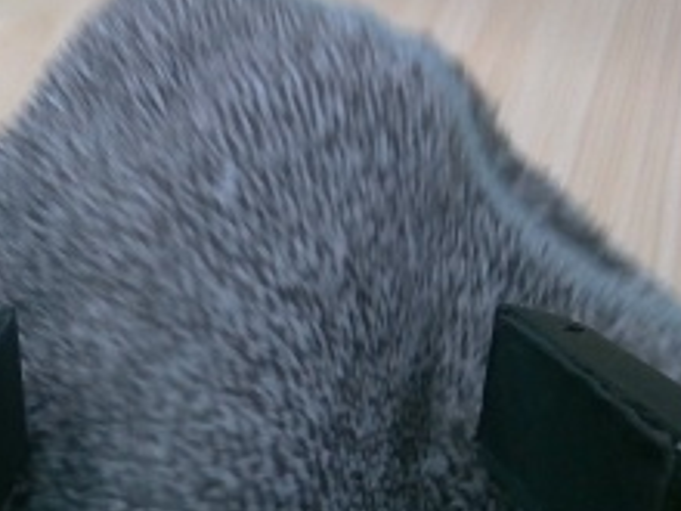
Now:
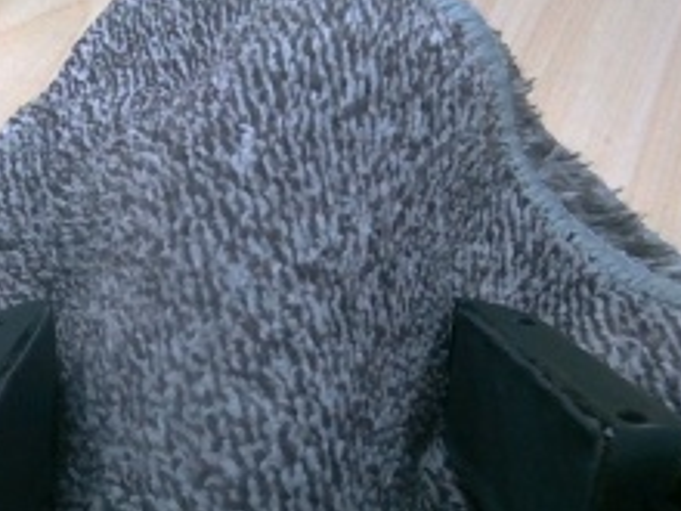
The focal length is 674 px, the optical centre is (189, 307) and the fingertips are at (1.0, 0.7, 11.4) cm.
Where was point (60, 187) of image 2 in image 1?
[41, 214]
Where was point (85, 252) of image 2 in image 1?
[63, 275]
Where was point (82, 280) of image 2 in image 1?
[57, 301]
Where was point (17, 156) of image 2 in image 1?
out of view
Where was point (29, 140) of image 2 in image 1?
[9, 168]
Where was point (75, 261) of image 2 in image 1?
[51, 283]
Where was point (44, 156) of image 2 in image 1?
[25, 183]
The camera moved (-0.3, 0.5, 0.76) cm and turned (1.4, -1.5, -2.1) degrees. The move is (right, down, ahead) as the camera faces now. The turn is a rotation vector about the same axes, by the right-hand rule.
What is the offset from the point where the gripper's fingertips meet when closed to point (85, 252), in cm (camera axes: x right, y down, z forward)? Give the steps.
In image 1: (63, 275)
Lens distortion: small
Without the rotation = (63, 275) rotated by (-1.4, 1.5, 2.1) degrees = (82, 287)
Shift in y = 287 - 252 = 35 px
Pixels from centre = 287 - 307 = -20 px
Depth = (focal length * move down - pixels from centre * move ahead) / shift = (674 * 0.5 - (-20) * 0.76) / 35 = (337 - (-15.2)) / 35 = 352.2 / 35 = 10.1 cm
Right of the camera = (x - centre x) * depth / focal length = (85 - 189) * 10.1 / 674 = -1.6 cm
Down from the camera = (y - centre y) * depth / focal length = (252 - 307) * 10.1 / 674 = -0.8 cm
From the fingertips = (right, down, depth) - fingertips = (-1.6, -0.8, 10.1) - (1.0, 0.7, 11.4) = (-2.6, -1.5, -1.3) cm
Would the fingertips close on that exact spot? no
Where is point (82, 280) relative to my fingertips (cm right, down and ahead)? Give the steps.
In image 1: (57, 301)
Lens distortion: small
Without the rotation = (57, 301) rotated by (-1.4, 1.5, 2.1) degrees = (75, 313)
Shift in y = 313 - 280 = 33 px
Pixels from centre = 313 - 307 = 6 px
Depth = (focal length * move down - pixels from centre * move ahead) / shift = (674 * 0.5 - 6 * 0.76) / 33 = (337 - 4.56) / 33 = 332.44 / 33 = 10.1 cm
Right of the camera = (x - centre x) * depth / focal length = (82 - 189) * 10.1 / 674 = -1.6 cm
Down from the camera = (y - centre y) * depth / focal length = (280 - 307) * 10.1 / 674 = -0.4 cm
From the fingertips = (right, down, depth) - fingertips = (-1.6, -0.4, 10.1) - (1.0, 0.7, 11.4) = (-2.6, -1.1, -1.3) cm
Would the fingertips close on that exact spot? maybe
